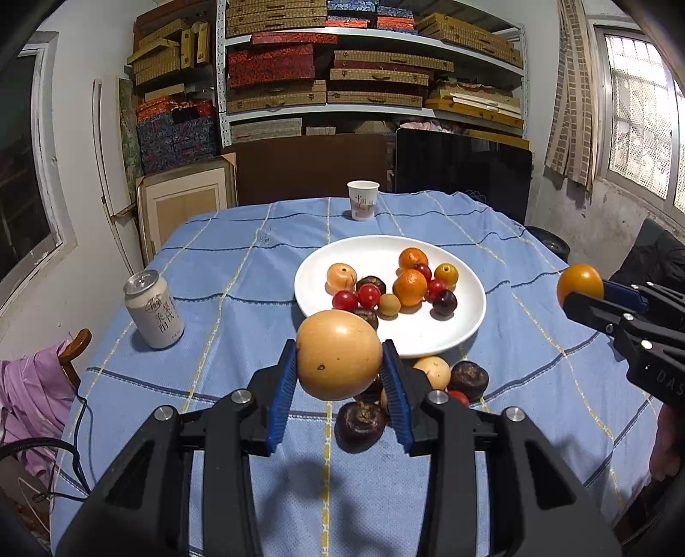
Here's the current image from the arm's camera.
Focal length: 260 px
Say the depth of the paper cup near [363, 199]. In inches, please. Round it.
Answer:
22
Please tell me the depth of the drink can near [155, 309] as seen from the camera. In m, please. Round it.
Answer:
0.26
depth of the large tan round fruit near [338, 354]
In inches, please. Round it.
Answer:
4
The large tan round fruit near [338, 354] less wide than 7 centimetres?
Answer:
Yes
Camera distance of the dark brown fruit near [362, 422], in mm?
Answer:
199
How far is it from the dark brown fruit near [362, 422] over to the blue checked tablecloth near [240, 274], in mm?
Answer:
315
